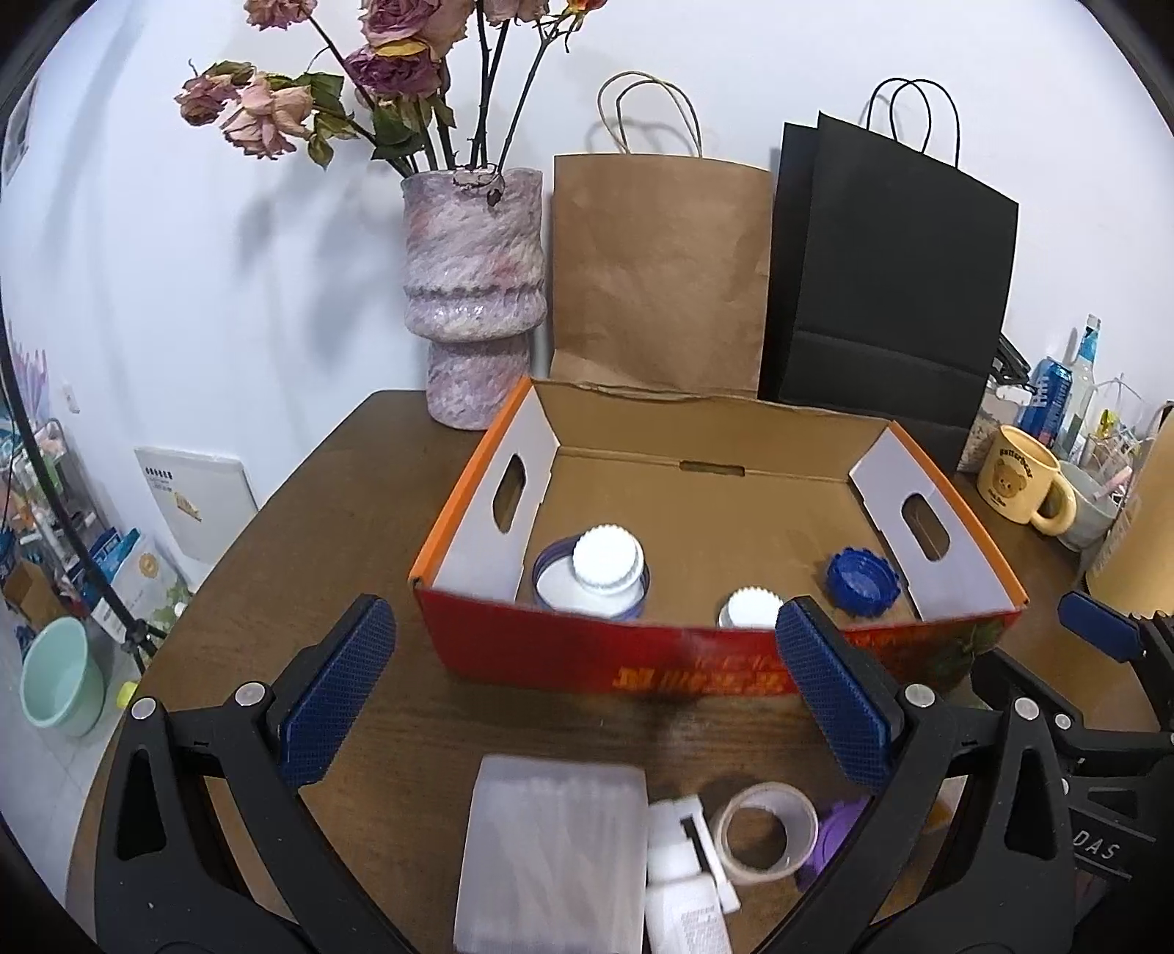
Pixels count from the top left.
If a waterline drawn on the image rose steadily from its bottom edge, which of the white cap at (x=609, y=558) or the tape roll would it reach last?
the white cap
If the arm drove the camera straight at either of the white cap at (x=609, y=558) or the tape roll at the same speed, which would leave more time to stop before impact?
the white cap
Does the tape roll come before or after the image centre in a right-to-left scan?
before
